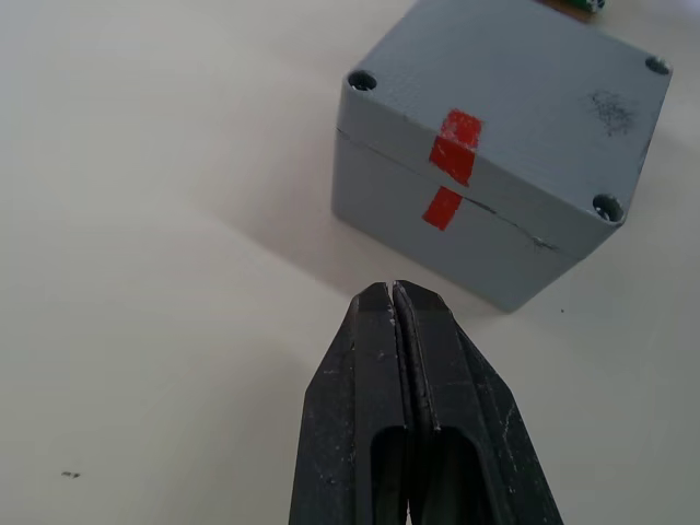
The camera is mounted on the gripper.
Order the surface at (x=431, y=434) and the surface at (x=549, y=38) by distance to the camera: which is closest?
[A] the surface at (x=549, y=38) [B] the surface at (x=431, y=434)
[B] the surface at (x=431, y=434)

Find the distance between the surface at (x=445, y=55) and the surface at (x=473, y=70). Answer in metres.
0.009 m

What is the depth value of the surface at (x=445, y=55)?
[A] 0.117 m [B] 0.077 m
[A] 0.117 m

